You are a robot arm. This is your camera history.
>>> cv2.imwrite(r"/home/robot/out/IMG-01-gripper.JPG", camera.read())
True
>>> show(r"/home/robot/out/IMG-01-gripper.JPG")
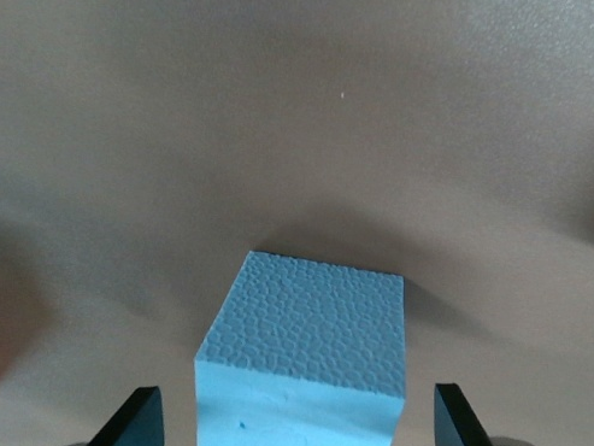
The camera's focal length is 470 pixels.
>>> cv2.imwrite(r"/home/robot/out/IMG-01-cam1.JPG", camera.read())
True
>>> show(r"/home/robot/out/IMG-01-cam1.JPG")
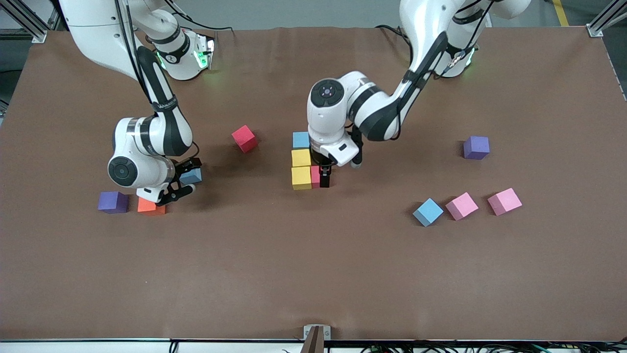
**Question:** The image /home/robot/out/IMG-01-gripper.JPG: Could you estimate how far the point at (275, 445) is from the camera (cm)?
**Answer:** 14.3

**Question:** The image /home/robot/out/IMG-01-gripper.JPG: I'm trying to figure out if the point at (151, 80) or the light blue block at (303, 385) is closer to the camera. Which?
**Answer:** light blue block at (303, 385)

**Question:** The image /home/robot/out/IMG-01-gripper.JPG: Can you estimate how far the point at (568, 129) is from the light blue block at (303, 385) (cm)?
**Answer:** 11.2

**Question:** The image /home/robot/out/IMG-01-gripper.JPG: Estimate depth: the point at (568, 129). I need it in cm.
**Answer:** 13.9

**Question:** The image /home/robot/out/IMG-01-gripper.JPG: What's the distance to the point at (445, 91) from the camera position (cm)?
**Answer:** 14.2

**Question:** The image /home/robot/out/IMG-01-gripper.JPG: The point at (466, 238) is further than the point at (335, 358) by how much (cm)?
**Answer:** 2.2

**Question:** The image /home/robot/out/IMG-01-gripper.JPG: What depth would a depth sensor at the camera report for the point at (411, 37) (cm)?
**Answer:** 13.8

